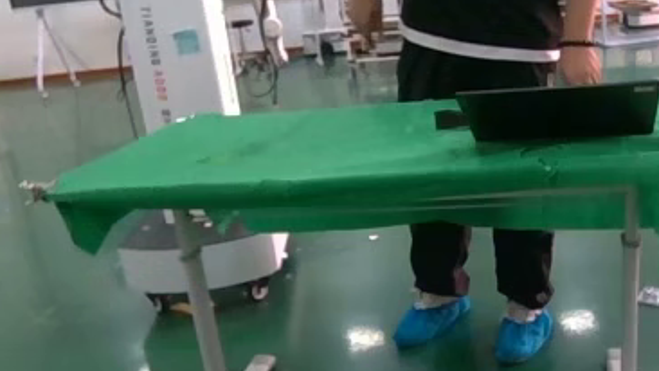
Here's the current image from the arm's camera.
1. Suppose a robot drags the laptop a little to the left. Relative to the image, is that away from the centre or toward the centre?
Toward the centre
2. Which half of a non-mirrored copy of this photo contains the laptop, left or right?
Right
